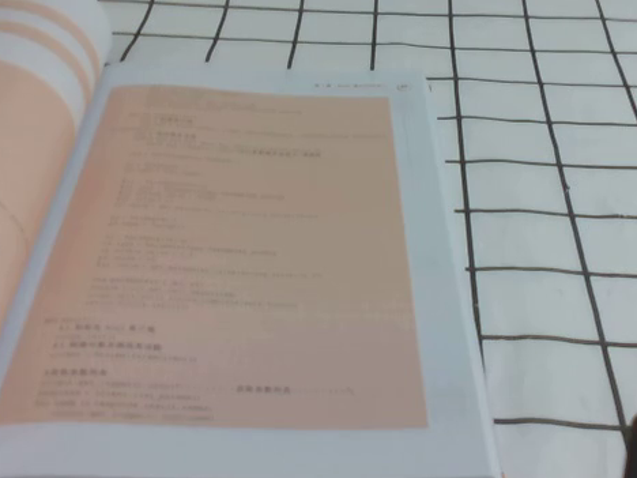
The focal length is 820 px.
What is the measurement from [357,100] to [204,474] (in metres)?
0.231

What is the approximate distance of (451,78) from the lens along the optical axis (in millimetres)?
470

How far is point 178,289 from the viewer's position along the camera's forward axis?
33.1 centimetres

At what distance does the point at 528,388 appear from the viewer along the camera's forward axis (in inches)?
11.98

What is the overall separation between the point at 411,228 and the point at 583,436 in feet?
0.386

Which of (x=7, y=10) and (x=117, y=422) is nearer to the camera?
(x=117, y=422)

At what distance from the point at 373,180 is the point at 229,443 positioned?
15.6 centimetres

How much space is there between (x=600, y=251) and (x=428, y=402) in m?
0.123

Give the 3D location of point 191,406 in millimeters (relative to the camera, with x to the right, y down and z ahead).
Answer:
(-44, 58, 287)

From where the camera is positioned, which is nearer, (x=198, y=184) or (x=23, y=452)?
(x=23, y=452)

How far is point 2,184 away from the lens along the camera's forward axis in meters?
0.327

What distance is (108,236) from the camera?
355 millimetres

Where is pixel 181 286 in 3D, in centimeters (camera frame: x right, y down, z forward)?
(-5.4, 1.9, 33.2)

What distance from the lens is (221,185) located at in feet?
1.251

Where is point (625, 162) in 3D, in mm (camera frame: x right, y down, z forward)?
(154, -38, 411)

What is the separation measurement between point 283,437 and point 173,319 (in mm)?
68

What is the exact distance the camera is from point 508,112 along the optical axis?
445 mm

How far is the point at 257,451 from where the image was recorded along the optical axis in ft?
0.910

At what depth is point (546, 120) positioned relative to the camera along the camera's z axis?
43.8cm

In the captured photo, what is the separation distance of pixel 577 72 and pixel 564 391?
23.8 cm
